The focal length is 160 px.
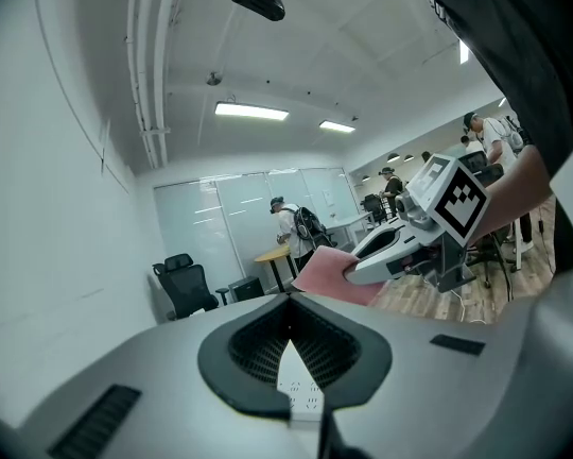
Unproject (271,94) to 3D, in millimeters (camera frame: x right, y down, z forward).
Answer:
(-290, -2562, 2433)

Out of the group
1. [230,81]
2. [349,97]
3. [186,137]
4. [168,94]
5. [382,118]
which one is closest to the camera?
[168,94]

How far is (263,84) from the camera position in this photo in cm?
234.6

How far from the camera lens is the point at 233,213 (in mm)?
2913

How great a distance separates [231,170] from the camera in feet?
9.77

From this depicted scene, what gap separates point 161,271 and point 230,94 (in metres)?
2.81

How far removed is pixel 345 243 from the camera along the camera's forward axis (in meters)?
4.61

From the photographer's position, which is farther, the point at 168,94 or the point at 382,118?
the point at 382,118

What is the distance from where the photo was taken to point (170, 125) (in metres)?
2.24

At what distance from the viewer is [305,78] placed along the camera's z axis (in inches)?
94.78

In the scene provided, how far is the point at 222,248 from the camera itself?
8.889ft

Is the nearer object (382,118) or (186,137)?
(186,137)

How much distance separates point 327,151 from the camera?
15.811ft

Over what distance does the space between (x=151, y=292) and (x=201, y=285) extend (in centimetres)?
68.9

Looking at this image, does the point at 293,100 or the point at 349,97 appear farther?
the point at 349,97

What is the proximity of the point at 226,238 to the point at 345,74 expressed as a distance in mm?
4201

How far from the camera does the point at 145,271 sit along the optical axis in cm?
166.0

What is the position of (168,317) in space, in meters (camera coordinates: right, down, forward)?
(-1.049, 0.804, 1.155)

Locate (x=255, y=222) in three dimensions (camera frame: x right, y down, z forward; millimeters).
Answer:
(-617, -134, 3115)

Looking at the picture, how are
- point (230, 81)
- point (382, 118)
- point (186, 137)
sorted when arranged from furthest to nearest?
point (382, 118)
point (186, 137)
point (230, 81)

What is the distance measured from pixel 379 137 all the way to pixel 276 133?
3278mm

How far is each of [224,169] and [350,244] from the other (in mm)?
3864

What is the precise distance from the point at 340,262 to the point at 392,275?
68mm
